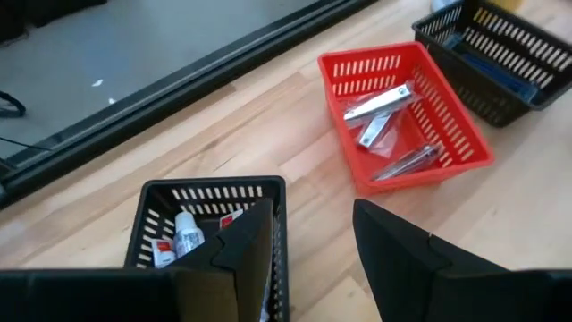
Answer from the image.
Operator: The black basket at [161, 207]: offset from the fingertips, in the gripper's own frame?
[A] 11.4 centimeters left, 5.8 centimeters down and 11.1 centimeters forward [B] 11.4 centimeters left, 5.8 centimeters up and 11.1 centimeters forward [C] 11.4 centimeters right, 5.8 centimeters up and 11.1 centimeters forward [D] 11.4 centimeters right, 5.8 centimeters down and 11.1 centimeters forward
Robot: [A]
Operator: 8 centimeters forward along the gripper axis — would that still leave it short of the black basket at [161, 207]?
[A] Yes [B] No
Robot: [A]
